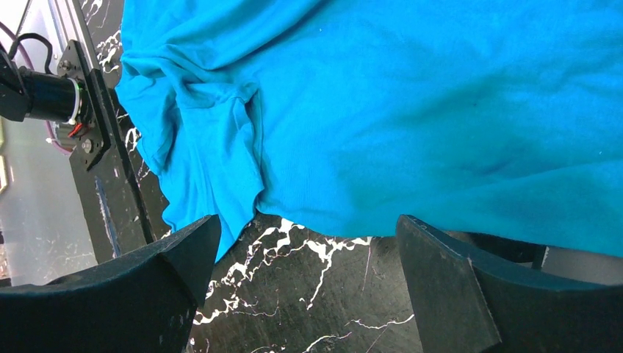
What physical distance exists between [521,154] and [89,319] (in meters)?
0.183

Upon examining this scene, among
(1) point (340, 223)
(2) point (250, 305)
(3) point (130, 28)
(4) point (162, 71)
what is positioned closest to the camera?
(1) point (340, 223)

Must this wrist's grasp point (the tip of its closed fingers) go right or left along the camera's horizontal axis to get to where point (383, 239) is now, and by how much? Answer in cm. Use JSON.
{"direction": "right", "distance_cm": 5.4}

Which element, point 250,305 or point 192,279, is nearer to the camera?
point 192,279

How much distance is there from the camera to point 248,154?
24.7 cm

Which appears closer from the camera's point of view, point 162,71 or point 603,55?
point 603,55

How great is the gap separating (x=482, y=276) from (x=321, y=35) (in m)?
0.202

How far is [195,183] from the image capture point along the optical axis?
307 millimetres

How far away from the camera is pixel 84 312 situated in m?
0.060

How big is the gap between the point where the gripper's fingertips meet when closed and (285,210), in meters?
0.097

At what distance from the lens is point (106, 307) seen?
6.7 centimetres

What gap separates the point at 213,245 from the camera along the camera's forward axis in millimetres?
139

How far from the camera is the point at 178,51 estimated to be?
24.9cm

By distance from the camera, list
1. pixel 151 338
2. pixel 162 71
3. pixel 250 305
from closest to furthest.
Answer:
pixel 151 338 < pixel 162 71 < pixel 250 305

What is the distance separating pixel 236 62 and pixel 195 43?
3.8cm

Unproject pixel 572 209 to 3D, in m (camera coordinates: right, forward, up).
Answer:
(0.101, 0.122, -0.012)

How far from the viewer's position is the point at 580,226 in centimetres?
12.0

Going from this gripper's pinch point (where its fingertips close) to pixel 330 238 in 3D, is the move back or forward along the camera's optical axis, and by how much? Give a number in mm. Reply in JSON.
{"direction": "forward", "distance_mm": 79}

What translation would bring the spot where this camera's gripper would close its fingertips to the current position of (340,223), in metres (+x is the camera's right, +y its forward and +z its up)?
(0.027, 0.068, -0.012)

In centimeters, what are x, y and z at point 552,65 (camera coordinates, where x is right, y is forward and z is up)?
(11.7, 15.4, 5.6)

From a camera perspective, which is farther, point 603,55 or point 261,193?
point 261,193

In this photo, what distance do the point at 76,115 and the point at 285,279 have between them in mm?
393

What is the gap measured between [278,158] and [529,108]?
0.166 metres

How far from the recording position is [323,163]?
22.8 cm

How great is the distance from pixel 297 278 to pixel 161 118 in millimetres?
198

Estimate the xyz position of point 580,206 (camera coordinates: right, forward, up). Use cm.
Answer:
(10.2, 12.0, -1.0)

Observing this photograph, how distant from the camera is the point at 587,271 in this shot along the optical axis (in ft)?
0.472
